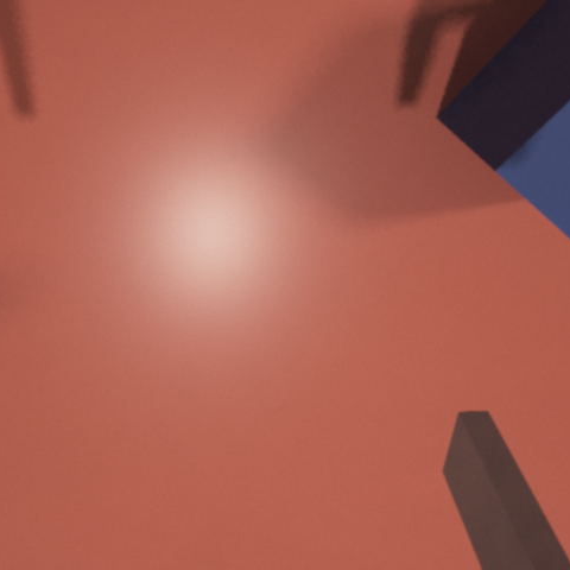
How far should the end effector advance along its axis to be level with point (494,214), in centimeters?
9.1 centimeters more.
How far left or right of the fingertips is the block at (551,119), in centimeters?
For the block at (551,119): 8.1 centimeters right.
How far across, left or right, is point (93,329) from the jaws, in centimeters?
Close to 4.2 centimeters left.
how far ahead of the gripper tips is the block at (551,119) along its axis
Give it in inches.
Approximately 1.9 inches.
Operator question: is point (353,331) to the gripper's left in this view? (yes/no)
No
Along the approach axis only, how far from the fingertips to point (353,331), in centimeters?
That'd be 9.1 centimeters.
